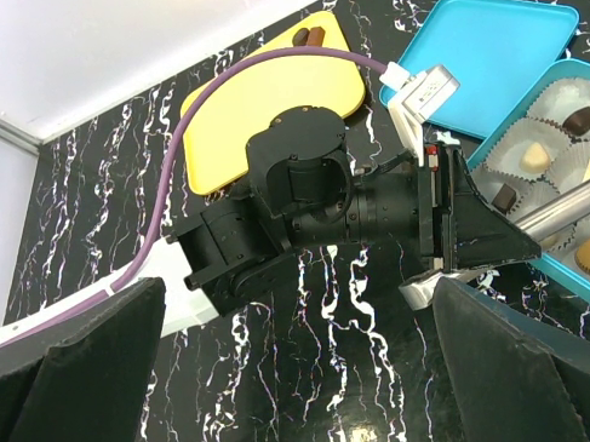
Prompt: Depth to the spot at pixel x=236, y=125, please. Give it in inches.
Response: 30.0 inches

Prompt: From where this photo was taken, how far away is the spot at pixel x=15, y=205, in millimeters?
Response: 1012 millimeters

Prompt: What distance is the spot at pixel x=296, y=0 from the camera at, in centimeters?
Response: 80.2 centimeters

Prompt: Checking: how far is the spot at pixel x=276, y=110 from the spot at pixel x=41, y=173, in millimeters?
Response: 597 millimeters

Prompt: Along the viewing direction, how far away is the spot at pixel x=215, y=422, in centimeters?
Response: 58.0 centimeters

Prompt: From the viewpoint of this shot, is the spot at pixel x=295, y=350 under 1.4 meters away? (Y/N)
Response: Y

